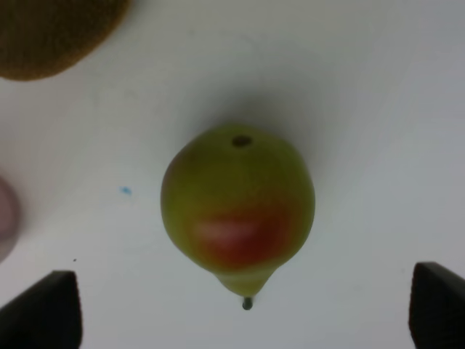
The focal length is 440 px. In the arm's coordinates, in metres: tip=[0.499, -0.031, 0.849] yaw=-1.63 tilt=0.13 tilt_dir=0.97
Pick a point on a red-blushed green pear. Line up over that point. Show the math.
Red-blushed green pear: pixel (237, 207)
Spot straight below the gripper: (258, 214)
Offset right in the image ≈ -0.007 m
Offset up in the image ≈ 0.003 m
Image right, in the arm's axes = (cos(yaw), sin(yaw)) = (cos(-1.63), sin(-1.63)) = (-0.059, -0.998)
Image up, in the arm's axes = (-sin(yaw), cos(yaw)) = (0.998, -0.059)
Move = offset right · image right + offset up · image up = -0.007 · (-0.059, -0.998) + 0.003 · (0.998, -0.059) = (0.003, 0.007) m
Target = tip + move = (0.499, -0.031) + (0.003, 0.007) = (0.502, -0.024) m
Length of the move = √(0.003² + 0.007²) = 0.008 m
Lined up before moving (within 0.02 m)? 0.008 < 0.02, so yes
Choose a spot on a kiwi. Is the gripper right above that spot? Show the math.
Kiwi: pixel (51, 33)
Spot straight below the gripper: (258, 214)
Offset right in the image ≈ -0.083 m
Offset up in the image ≈ 0.066 m
Image right, in the arm's axes = (cos(yaw), sin(yaw)) = (cos(-1.63), sin(-1.63)) = (-0.059, -0.998)
Image up, in the arm's axes = (-sin(yaw), cos(yaw)) = (0.998, -0.059)
Move = offset right · image right + offset up · image up = -0.083 · (-0.059, -0.998) + 0.066 · (0.998, -0.059) = (0.071, 0.079) m
Target = tip + move = (0.499, -0.031) + (0.071, 0.079) = (0.570, 0.048) m
Length of the move = √(0.071² + 0.079²) = 0.106 m
Lined up (within 0.02 m)? 0.106 ≥ 0.02, so no
